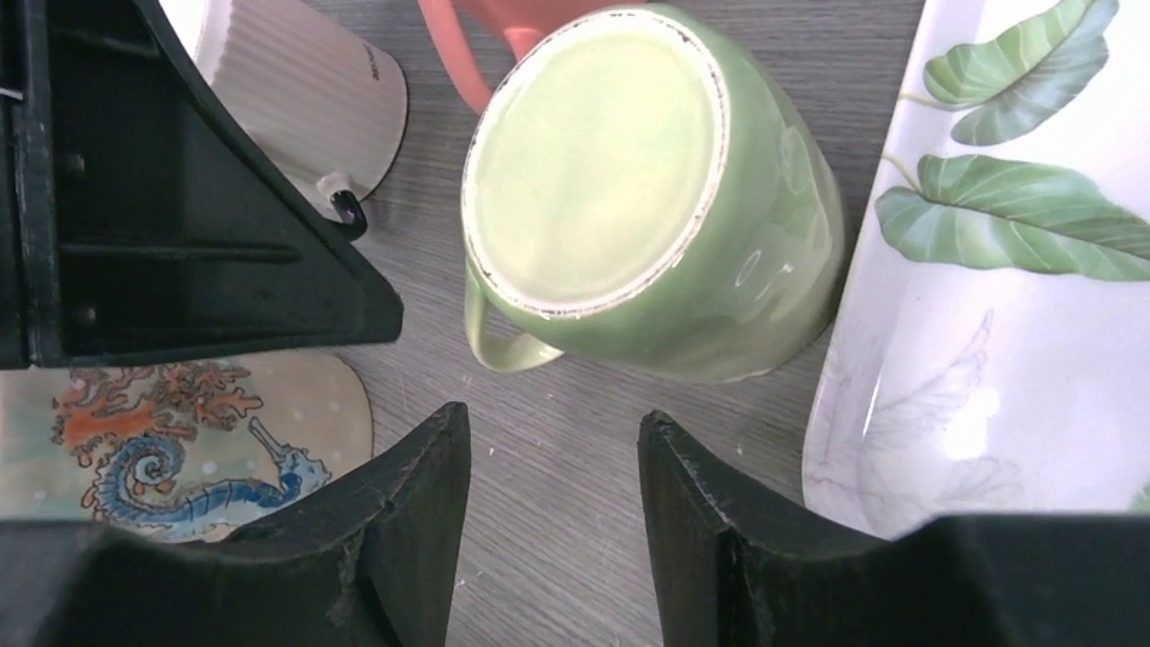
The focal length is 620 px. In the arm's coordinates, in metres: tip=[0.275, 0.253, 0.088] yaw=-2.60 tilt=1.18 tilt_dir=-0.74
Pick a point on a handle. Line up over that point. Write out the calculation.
Handle: at (448, 49)
Where the gripper would land: (678, 440)
Gap right in the picture ~ -0.049 m
Gap up in the picture ~ 0.131 m
Picture right, in the arm's axes = (cos(yaw), sin(yaw)) = (cos(-2.60), sin(-2.60)) = (-0.857, -0.516)
Picture up, in the arm's axes = (-sin(yaw), cos(yaw)) = (0.516, -0.857)
Move = gap right * picture right + gap up * picture up = -0.049 * (-0.857, -0.516) + 0.131 * (0.516, -0.857) = (0.110, -0.087) m
Goal = tip + move = (0.275, 0.253) + (0.110, -0.087) = (0.385, 0.166) m
Distance to move = sqrt(0.110**2 + (-0.087)**2) = 0.140 m
Lined up before the move (within 0.02 m)? 0.140 >= 0.02, so no
